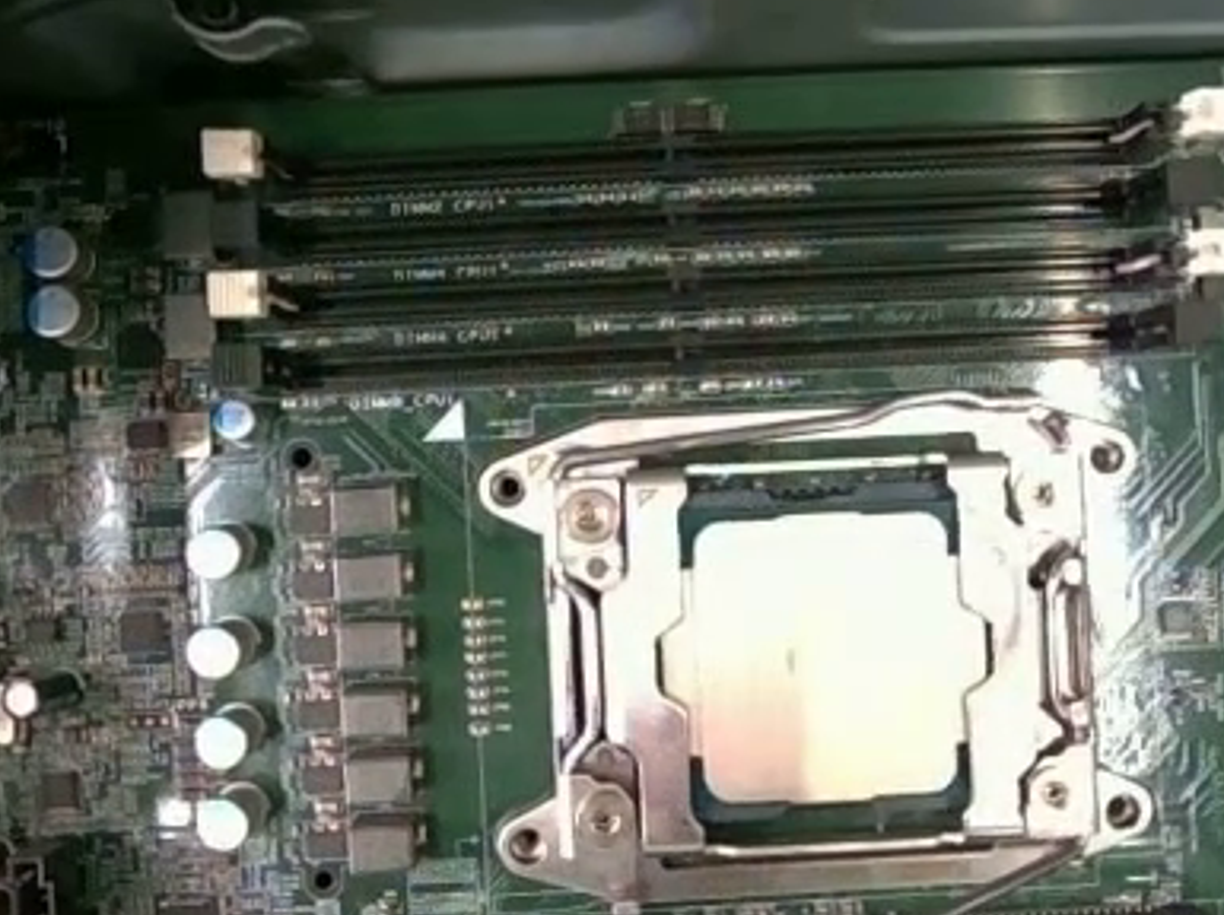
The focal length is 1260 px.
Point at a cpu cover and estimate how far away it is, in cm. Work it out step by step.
Pixel: (618, 652)
Edge pixels: (551, 669), (1090, 631)
Apparent size = sqrt((1090 - 551)^2 + (669 - 631)^2) = 540 px
True size ≈ 8.3 cm
Depth = focal length * true size / apparent size = 1260 * 8.3 / 540 = 19.4 cm
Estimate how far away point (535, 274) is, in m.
0.196
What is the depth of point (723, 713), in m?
0.190
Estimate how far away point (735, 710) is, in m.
0.190
